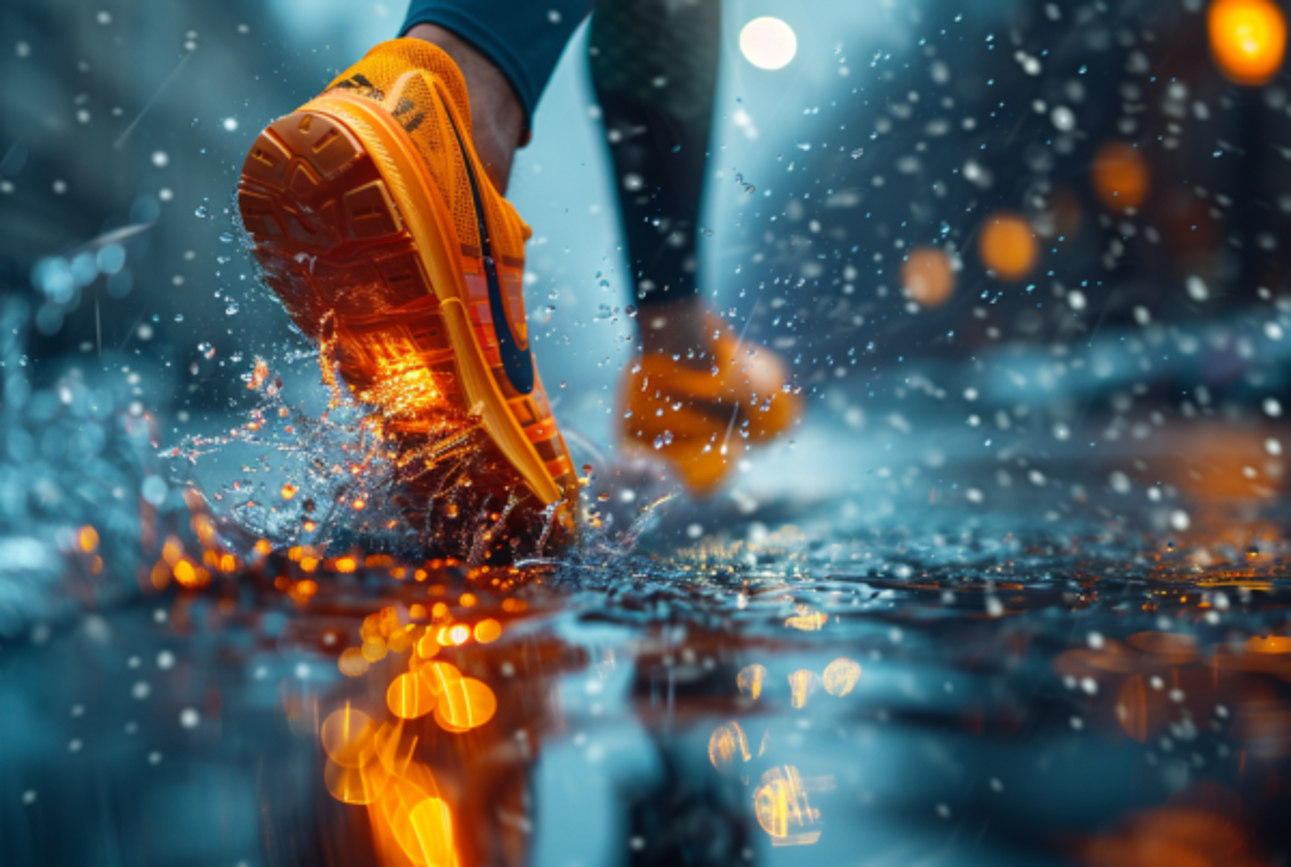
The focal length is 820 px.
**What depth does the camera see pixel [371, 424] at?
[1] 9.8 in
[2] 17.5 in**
[2] 17.5 in

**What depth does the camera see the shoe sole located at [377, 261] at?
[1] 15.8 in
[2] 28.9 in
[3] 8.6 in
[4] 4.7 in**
[1] 15.8 in

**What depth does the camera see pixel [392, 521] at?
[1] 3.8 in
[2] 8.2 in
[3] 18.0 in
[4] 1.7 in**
[3] 18.0 in

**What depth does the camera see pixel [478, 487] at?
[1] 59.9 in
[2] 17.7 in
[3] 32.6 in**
[2] 17.7 in

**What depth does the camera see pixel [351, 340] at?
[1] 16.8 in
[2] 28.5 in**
[1] 16.8 in

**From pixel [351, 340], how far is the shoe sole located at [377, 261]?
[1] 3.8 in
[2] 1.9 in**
[2] 1.9 in

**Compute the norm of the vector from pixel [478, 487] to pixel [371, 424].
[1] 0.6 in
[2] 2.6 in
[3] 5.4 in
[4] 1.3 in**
[2] 2.6 in

